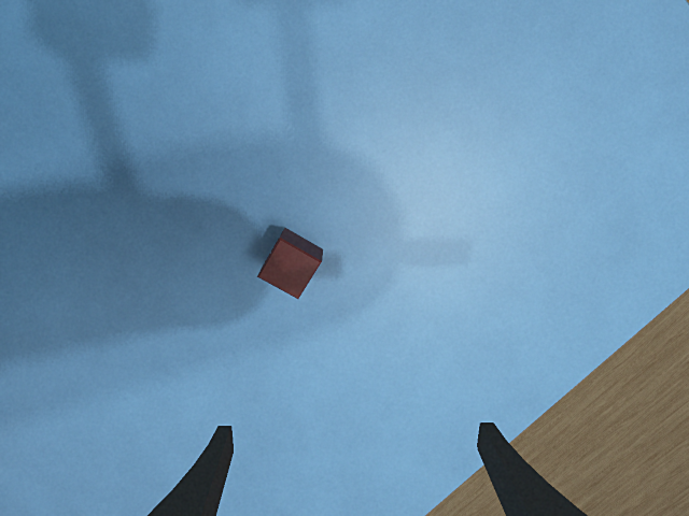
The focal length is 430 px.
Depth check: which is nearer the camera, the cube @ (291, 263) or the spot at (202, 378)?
The cube @ (291, 263).
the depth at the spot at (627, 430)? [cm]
About 147.1 centimeters.
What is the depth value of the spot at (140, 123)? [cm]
About 30.1 centimeters.
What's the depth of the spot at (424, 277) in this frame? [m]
About 0.339 meters.
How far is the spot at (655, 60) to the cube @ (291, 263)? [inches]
About 11.2 inches.
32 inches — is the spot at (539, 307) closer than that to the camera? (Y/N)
Y.
